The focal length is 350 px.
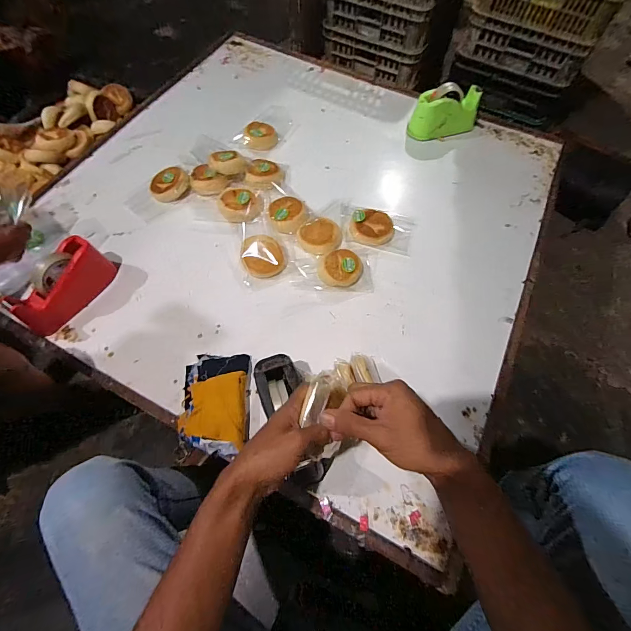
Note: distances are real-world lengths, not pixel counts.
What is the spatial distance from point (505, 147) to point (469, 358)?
2.321 feet

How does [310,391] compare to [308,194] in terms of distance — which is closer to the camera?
[310,391]

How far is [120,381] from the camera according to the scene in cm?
67.0

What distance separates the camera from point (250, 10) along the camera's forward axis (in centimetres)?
208.1

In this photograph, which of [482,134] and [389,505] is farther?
[482,134]

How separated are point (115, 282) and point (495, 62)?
55.61 inches

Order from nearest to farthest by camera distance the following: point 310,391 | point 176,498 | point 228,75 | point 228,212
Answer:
point 310,391
point 176,498
point 228,212
point 228,75

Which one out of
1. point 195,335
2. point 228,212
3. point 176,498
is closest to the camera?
point 176,498

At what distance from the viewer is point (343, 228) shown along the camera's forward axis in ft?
2.70

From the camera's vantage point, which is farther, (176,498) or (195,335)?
(195,335)

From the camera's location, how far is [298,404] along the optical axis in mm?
398

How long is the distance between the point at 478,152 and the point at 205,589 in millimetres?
1153

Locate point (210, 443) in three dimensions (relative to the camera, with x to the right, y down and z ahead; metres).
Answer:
(-0.182, 0.221, 0.598)

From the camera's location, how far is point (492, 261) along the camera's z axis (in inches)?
32.21

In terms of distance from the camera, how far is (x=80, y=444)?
33.43 inches

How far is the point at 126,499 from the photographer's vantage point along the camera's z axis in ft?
1.26

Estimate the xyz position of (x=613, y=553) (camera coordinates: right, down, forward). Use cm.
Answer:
(31.6, 25.3, 36.7)

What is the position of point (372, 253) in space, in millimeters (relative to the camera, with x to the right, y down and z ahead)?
(133, -145, 800)

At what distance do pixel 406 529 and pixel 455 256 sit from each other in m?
0.59

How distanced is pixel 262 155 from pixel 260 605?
108.3 cm

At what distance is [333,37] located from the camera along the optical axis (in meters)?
1.33

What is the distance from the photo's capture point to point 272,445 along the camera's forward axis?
13.95 inches

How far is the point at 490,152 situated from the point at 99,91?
49.53 inches
